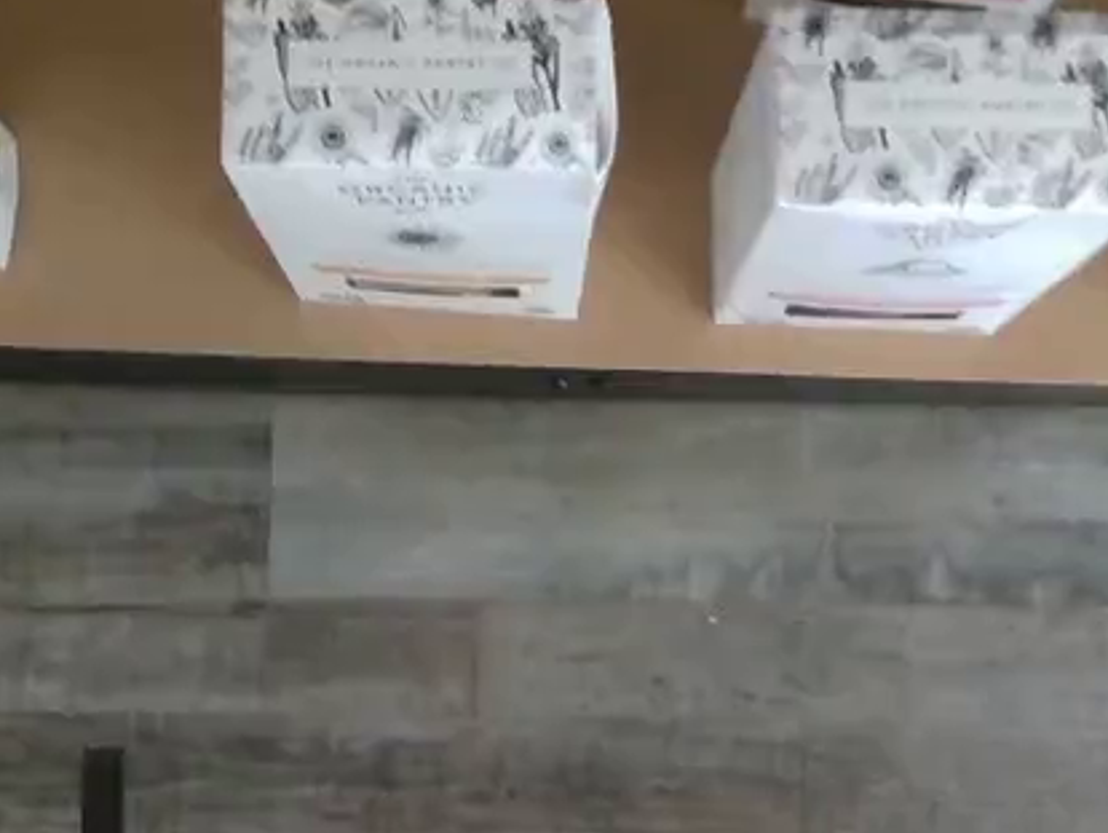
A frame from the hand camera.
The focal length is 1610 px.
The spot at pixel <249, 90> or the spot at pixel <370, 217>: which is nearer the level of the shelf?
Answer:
the spot at pixel <370, 217>
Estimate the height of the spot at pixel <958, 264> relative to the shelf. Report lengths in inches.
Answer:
~4.7 inches
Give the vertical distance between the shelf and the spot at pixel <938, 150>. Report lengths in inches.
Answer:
~7.2 inches
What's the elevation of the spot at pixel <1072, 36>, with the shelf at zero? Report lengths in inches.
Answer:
~7.3 inches
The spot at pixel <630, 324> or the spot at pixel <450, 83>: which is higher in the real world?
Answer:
the spot at pixel <450, 83>
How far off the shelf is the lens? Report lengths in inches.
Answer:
~26.6 inches
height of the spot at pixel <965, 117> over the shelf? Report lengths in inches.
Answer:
~7.2 inches
